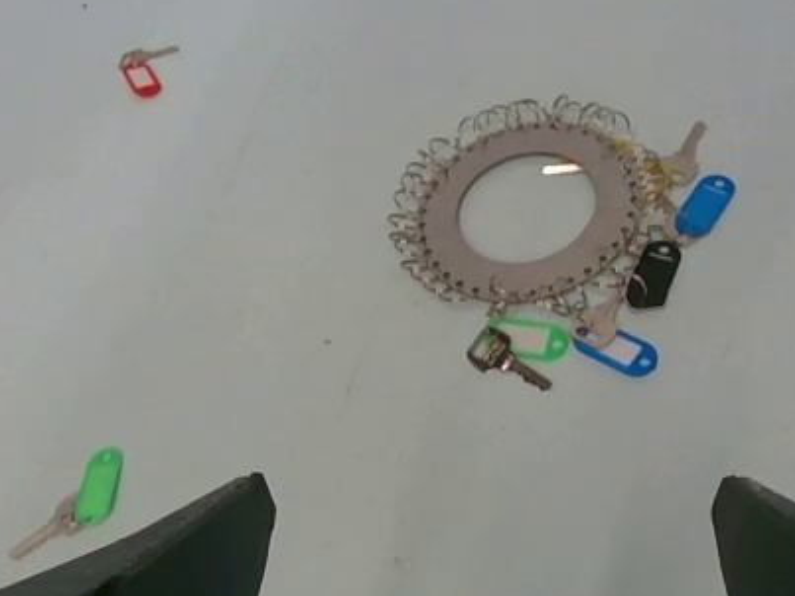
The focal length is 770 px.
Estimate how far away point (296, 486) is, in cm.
42.1
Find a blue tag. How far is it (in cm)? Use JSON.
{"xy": [715, 192], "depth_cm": 44.8}
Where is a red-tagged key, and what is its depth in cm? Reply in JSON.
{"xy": [141, 77], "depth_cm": 61.4}
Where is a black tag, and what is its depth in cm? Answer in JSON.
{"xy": [661, 255], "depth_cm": 43.1}
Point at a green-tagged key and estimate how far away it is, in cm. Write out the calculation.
Location: (97, 498)
Opposite edges: (89, 524), (110, 448)
Apparent size = sqrt((110 - 89)^2 + (524 - 448)^2) = 79 px
Physical size ≈ 4.6 cm
Depth = focal length * physical size / apparent size = 770 * 4.6 / 79 = 44.8 cm
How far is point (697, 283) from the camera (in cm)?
42.6
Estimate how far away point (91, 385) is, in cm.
48.5
